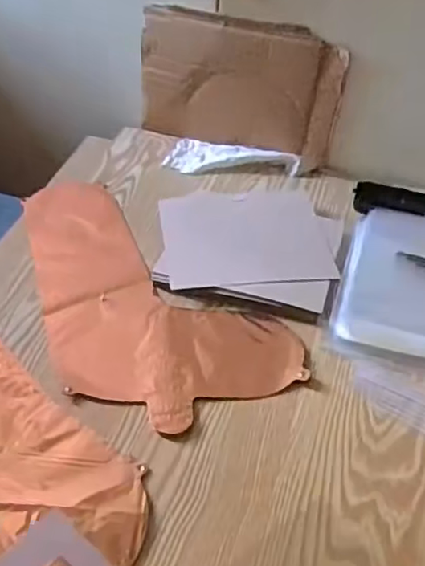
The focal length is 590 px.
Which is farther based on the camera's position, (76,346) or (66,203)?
(66,203)

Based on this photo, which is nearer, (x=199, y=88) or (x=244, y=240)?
(x=244, y=240)

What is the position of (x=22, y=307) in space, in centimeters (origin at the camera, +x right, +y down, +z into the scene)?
(-21.8, 2.8, 66.6)

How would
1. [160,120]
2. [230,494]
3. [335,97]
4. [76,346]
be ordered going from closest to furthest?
[230,494], [76,346], [335,97], [160,120]

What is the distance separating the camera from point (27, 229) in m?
0.761

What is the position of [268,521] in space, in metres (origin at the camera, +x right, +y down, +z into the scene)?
(0.047, 0.202, 0.498)

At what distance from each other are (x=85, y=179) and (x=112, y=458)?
1.504ft

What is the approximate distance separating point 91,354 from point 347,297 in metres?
0.290

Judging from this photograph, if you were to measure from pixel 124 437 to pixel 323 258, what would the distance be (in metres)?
0.332

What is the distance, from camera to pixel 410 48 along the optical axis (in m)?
0.778

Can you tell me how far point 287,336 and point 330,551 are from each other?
233 millimetres

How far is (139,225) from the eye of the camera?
2.586 ft

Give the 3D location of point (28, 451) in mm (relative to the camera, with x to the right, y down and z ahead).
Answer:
(-169, 155, 526)

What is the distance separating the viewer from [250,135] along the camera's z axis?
90.9 cm

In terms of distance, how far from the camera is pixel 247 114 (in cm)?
89.0

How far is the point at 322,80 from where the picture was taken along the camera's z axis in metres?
0.824

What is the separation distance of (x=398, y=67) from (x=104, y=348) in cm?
51.3

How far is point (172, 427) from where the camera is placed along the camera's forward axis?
556 mm

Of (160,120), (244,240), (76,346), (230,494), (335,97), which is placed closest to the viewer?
(230,494)

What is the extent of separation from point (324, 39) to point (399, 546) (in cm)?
60.1

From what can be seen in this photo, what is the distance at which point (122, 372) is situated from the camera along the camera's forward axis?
59.8 centimetres

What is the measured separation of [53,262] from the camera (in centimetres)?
71.6
